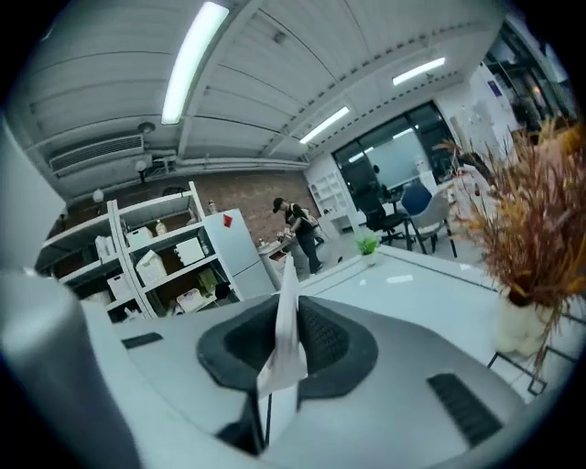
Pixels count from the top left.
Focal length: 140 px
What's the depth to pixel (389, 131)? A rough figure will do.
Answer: ~2.8 m
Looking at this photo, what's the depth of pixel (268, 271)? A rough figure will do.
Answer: ~2.2 m
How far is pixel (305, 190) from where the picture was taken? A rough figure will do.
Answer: ~4.2 m
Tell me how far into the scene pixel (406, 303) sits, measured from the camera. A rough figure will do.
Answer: ~0.2 m
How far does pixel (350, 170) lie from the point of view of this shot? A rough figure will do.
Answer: ~3.8 m
